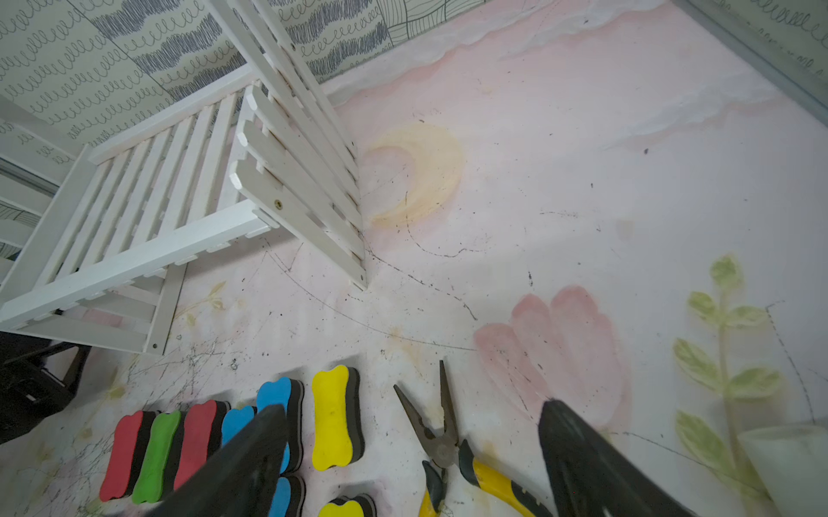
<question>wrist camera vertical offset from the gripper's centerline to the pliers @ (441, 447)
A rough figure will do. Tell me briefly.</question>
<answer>Nudge it 13 centimeters down.</answer>
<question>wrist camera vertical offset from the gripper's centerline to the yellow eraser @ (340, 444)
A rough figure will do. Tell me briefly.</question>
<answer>Nudge it 14 centimeters down.</answer>
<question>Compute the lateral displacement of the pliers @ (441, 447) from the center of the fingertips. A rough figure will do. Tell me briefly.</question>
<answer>2 centimeters right, roughly.</answer>
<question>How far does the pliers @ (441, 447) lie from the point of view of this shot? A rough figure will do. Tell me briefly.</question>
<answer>About 21 centimeters from the camera.</answer>
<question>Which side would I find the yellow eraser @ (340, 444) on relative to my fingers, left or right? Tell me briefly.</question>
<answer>The answer is left.</answer>
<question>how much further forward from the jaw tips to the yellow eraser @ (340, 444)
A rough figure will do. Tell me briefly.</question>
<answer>Roughly 8 centimeters.</answer>
